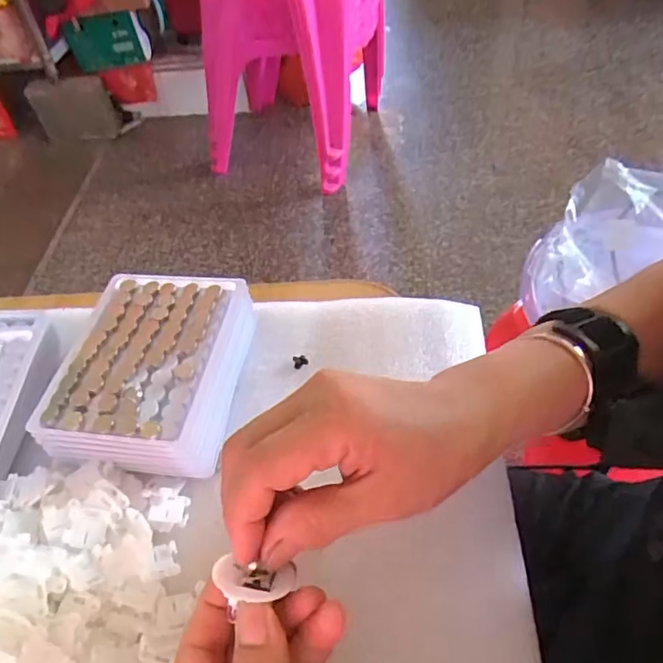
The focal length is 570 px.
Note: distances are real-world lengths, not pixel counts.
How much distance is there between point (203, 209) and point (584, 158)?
1.19m

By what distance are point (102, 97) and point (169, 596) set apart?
214.6 cm

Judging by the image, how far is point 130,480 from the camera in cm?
32.2

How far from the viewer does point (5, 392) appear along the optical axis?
331 mm

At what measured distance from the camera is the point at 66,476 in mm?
314

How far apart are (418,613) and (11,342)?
29.1 cm

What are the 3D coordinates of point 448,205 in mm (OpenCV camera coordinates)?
(343, -371, 1689)

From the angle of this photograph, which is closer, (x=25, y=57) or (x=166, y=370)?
(x=166, y=370)

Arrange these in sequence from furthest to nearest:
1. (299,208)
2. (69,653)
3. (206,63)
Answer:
(206,63)
(299,208)
(69,653)

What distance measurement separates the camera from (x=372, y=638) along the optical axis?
0.848 feet

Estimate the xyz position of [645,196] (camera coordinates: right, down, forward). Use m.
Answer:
(0.341, -0.146, 0.630)

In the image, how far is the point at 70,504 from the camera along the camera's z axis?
0.963 ft

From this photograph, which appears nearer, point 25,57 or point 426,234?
point 426,234

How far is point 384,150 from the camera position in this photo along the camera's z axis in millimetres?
1871

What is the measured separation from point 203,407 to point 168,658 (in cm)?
12.8

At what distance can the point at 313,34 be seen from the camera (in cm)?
156.6

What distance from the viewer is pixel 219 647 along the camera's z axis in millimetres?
226

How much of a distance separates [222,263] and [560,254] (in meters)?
0.98

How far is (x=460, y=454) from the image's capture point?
241 millimetres

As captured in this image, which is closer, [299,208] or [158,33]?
[299,208]

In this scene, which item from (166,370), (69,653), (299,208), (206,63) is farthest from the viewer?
(206,63)

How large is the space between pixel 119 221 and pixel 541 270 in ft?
4.27

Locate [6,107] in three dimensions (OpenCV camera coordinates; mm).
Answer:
(-1195, -824, 2084)
